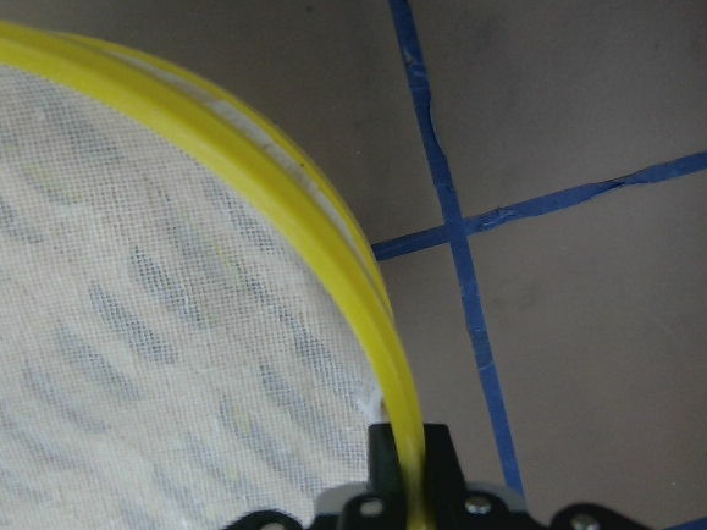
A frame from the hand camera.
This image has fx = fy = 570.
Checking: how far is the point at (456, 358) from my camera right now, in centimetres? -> 32.8 centimetres
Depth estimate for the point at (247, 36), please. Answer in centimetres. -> 27.6 centimetres
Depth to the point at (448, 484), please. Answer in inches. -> 4.9 inches
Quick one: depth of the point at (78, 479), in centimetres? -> 17.6 centimetres
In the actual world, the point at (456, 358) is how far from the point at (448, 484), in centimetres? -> 20.6 centimetres
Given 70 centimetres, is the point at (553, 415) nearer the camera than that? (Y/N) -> Y
